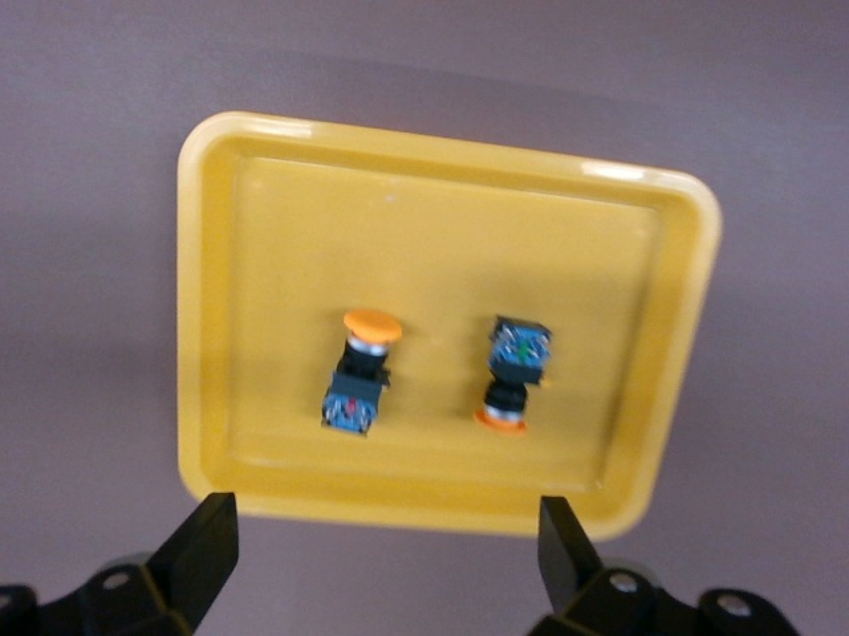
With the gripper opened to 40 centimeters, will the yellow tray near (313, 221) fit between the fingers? yep
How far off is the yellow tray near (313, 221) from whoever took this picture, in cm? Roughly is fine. 34
